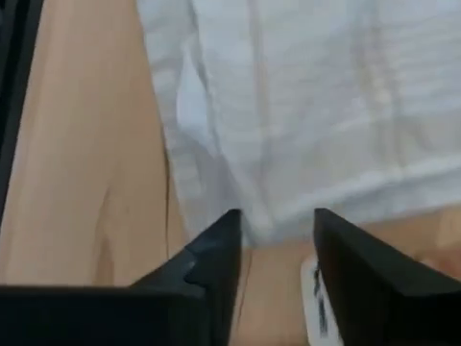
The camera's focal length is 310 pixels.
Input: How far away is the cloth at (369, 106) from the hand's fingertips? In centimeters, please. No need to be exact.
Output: roughly 9 centimetres
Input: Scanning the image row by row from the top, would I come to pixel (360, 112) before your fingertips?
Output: yes
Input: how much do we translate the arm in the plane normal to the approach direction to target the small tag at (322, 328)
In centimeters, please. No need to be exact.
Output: 3 centimetres right and 7 centimetres down
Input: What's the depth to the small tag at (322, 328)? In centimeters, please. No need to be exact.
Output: roughly 16 centimetres
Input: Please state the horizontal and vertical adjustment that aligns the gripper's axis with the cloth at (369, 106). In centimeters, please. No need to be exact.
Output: 5 centimetres right and 3 centimetres up
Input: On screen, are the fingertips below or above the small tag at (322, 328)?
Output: above
